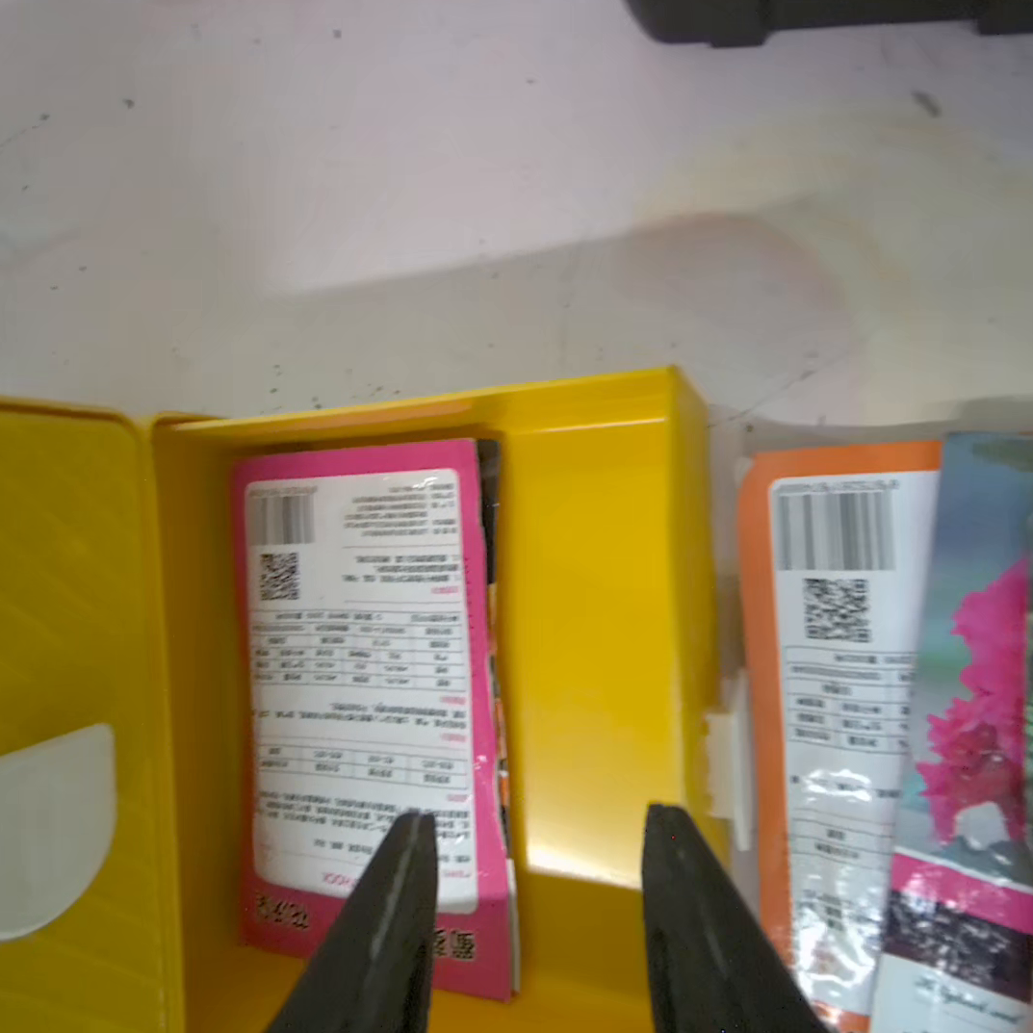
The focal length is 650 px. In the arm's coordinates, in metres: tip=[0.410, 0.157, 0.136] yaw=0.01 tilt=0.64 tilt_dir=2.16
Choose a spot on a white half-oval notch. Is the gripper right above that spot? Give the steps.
White half-oval notch: at (31, 807)
Where the gripper would land: (676, 672)
Error right in the picture ≈ -0.123 m
Error up in the picture ≈ -0.016 m
Picture right, in the arm's axes = (cos(yaw), sin(yaw)) = (cos(0.01), sin(0.01)) = (1.000, 0.010)
Picture up, in the arm's axes = (-sin(yaw), cos(yaw)) = (-0.010, 1.000)
Move = error right · picture right + error up · picture up = -0.123 · (1.000, 0.010) + (-0.016) · (-0.010, 1.000) = (-0.123, -0.017) m
Goal = tip + move = (0.410, 0.157) + (-0.123, -0.017) = (0.287, 0.140) m
Distance to move = √((-0.123)² + (-0.017)²) = 0.124 m
Lined up (within 0.02 m)? 0.124 ≥ 0.02, so no
